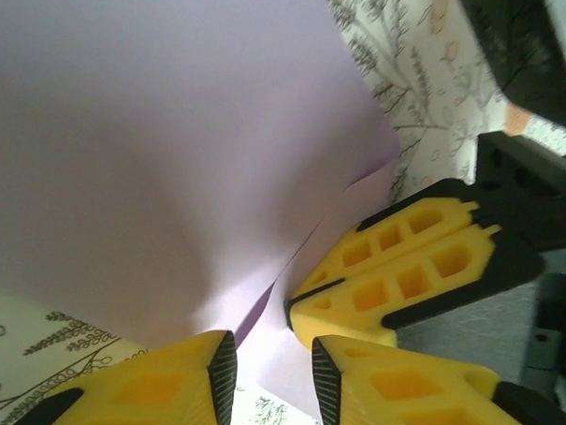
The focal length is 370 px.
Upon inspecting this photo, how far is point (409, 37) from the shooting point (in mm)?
125

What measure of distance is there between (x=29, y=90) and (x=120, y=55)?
0.017 m

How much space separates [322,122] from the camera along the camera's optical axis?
109 mm

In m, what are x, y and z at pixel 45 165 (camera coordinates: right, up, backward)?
(-0.044, 0.009, -0.067)

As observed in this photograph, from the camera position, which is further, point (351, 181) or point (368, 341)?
point (351, 181)

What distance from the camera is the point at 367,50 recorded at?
0.113m

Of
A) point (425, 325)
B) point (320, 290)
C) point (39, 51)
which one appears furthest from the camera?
point (320, 290)

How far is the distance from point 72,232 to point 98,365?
3.4cm

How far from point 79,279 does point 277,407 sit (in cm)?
9.2

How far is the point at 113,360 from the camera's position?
8.7cm

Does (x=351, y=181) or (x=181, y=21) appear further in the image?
(x=351, y=181)

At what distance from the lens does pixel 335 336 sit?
0.279ft

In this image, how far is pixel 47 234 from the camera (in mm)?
70

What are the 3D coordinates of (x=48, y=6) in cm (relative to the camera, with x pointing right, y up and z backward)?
(-4.0, 3.5, -6.1)

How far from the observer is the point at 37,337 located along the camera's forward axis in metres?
0.074

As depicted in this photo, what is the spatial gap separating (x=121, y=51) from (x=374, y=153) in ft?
0.289

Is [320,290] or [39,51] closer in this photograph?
[39,51]

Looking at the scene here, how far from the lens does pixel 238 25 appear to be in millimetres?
84

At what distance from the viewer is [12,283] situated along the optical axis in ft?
0.226

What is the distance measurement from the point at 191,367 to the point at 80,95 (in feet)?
0.183

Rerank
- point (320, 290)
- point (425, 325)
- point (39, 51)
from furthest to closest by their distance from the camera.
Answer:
1. point (320, 290)
2. point (425, 325)
3. point (39, 51)

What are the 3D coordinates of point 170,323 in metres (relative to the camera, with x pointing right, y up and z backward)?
(-0.029, -0.029, -0.095)

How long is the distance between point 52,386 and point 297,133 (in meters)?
0.086
